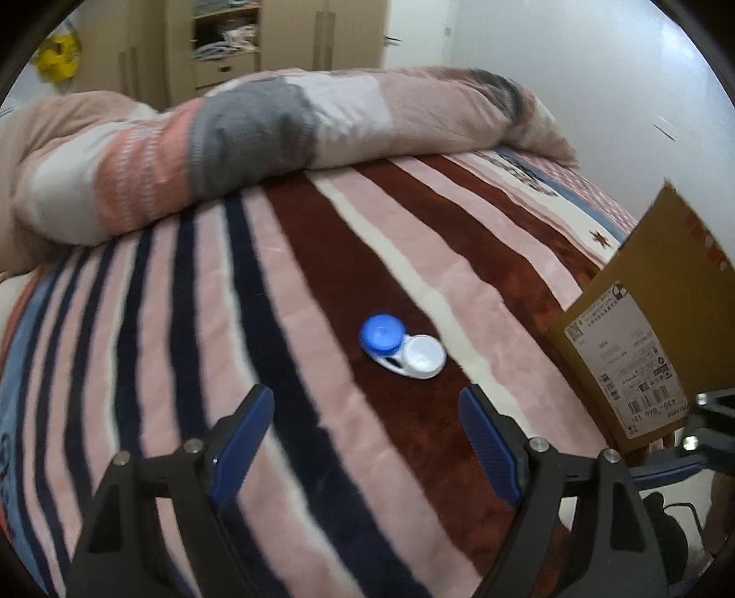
### What's the blue cap's width? Reply in plain English.
Around 30 millimetres, I'd say.

### What distance separates the striped blanket at (144, 337) from the camera? Reply in plain English.
I'd estimate 199 millimetres.

### Say the depth of the blue cap. Reply in plain English.
It's roughly 196 millimetres from the lens.

